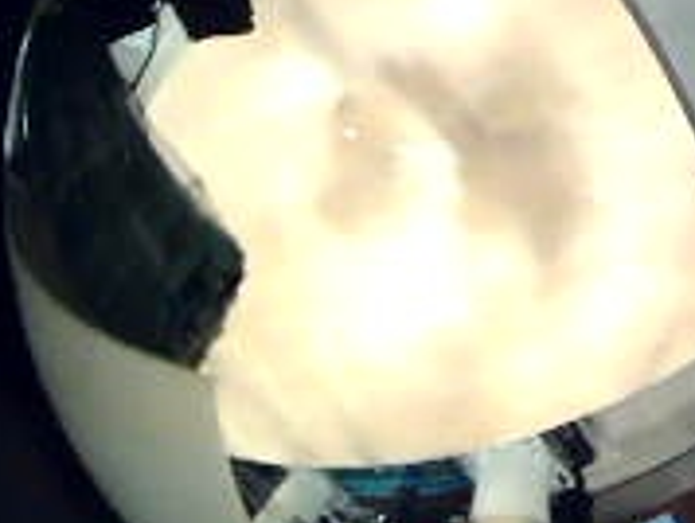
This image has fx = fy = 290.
> At what distance from the camera does pixel (x=665, y=107) appear?
around 12.9 cm
> I want the depth gap: how far behind pixel (x=603, y=247) is pixel (x=302, y=44)?
around 14.5 cm
> In terms of distance from the camera, by what margin does pixel (x=314, y=17) exceed pixel (x=454, y=56)?
around 9.2 cm
> Tell me how far into the scene pixel (x=283, y=341) sits, measured from the camera.
around 45.8 cm
> Give me the depth of pixel (x=435, y=392).
around 34.3 cm
